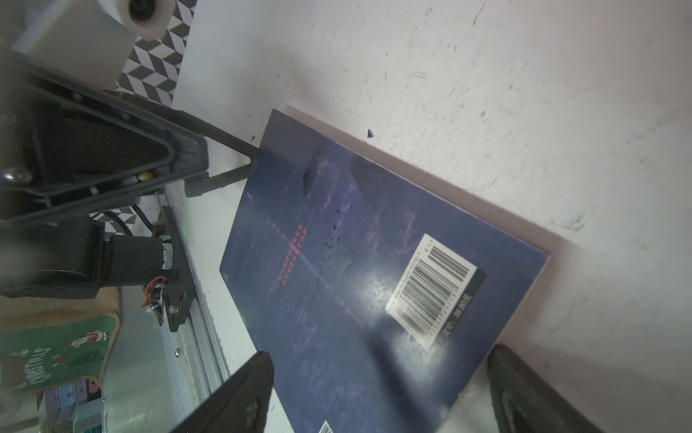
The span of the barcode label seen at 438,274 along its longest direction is 0.04 meters.
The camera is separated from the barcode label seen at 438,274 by 0.10 meters.
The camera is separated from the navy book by 0.12 meters.
